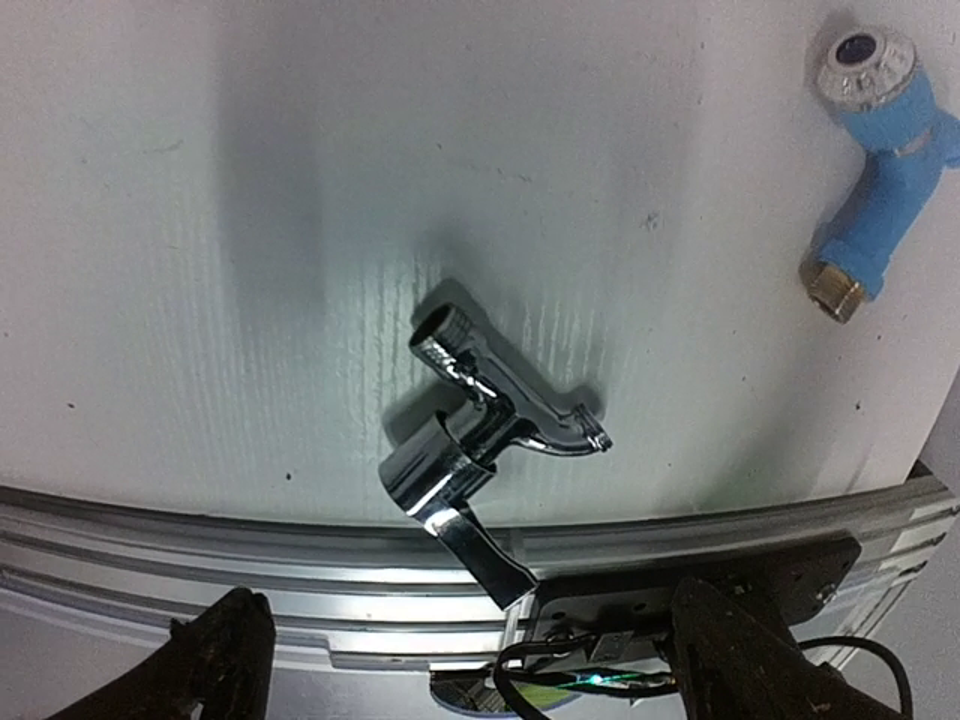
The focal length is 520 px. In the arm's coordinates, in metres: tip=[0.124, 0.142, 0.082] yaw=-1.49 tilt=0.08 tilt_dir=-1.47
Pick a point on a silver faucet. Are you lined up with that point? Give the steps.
Silver faucet: pixel (444, 464)
Going straight down, the gripper lands at: (453, 388)
Gap right in the picture ≈ -0.004 m
Gap up in the picture ≈ -0.015 m
Picture right, in the arm's axes = (cos(yaw), sin(yaw)) = (cos(-1.49), sin(-1.49)) = (0.081, -0.997)
Picture up, in the arm's axes = (-sin(yaw), cos(yaw)) = (0.997, 0.081)
Move = gap right × picture right + gap up × picture up = -0.004 × (0.081, -0.997) + (-0.015) × (0.997, 0.081) = (-0.015, 0.003) m
New position = tip + move = (0.124, 0.142) + (-0.015, 0.003) = (0.109, 0.145) m
Length of the move = √((-0.015)² + 0.003²) = 0.015 m
Lined up (within 0.02 m)? 0.015 < 0.02, so yes
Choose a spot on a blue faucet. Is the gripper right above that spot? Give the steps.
Blue faucet: pixel (872, 78)
Going straight down, the gripper lands at: (453, 388)
Gap right in the picture ≈ 0.134 m
Gap up in the picture ≈ 0.118 m
Picture right, in the arm's axes = (cos(yaw), sin(yaw)) = (cos(-1.49), sin(-1.49)) = (0.081, -0.997)
Picture up, in the arm's axes = (-sin(yaw), cos(yaw)) = (0.997, 0.081)
Move = gap right × picture right + gap up × picture up = 0.134 × (0.081, -0.997) + 0.118 × (0.997, 0.081) = (0.128, -0.124) m
New position = tip + move = (0.124, 0.142) + (0.128, -0.124) = (0.252, 0.018) m
Length of the move = √(0.128² + (-0.124)²) = 0.178 m
Lined up (within 0.02 m)? 0.178 ≥ 0.02, so no
